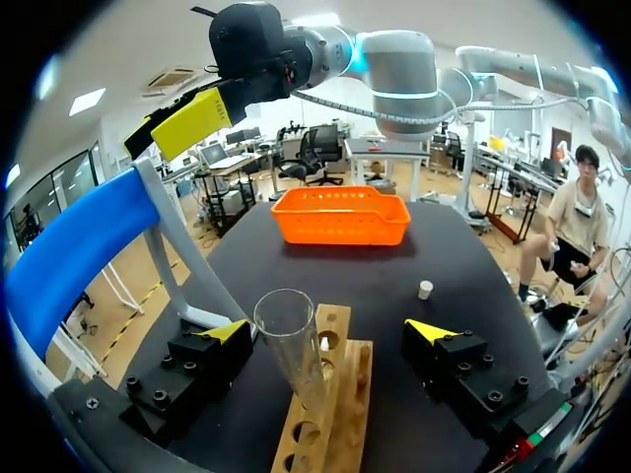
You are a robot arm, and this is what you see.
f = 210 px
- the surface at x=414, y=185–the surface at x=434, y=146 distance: 2.92 meters.
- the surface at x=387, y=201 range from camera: 0.52 meters.
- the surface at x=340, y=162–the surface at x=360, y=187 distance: 3.50 meters.
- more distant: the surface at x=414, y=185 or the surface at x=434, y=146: The surface at x=434, y=146.
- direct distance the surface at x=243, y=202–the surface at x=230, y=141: 3.76 meters.
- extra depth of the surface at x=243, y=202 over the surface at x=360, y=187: 2.01 meters.
